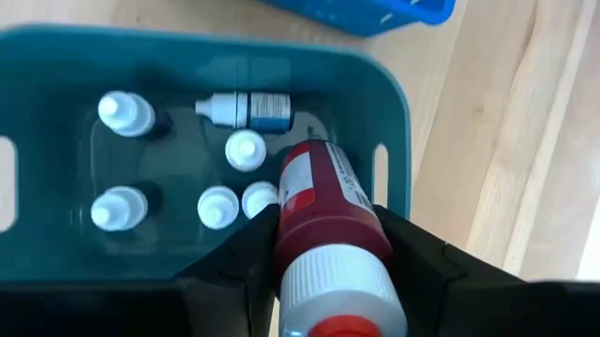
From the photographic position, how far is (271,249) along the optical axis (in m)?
0.08

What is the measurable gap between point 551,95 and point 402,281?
0.689 ft

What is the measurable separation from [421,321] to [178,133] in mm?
138

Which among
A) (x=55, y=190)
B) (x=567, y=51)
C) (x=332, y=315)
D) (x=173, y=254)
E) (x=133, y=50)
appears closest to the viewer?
(x=332, y=315)

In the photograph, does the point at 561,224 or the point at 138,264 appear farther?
the point at 561,224

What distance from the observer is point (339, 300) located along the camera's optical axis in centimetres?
6.1

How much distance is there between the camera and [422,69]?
0.19m

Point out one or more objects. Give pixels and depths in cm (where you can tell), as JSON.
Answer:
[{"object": "dark red bottle", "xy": [323, 211], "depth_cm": 8.0}, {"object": "blue basket", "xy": [375, 12]}, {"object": "teal bin", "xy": [398, 104], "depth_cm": 12.0}, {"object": "wooden desk", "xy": [487, 140], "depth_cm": 19.8}]

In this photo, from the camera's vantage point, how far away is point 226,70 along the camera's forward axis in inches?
5.04

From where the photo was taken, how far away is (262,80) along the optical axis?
138 millimetres

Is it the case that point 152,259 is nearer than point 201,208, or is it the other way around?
point 201,208

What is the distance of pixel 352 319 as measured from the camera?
0.199 ft

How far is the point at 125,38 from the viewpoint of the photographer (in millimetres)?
102

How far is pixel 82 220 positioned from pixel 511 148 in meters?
0.26

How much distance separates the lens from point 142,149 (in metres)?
0.16

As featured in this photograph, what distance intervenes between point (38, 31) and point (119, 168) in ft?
0.24

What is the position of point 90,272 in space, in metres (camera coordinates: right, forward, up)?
(-0.091, 0.132, -0.046)

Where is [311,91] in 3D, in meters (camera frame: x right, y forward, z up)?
(0.007, 0.150, 0.037)
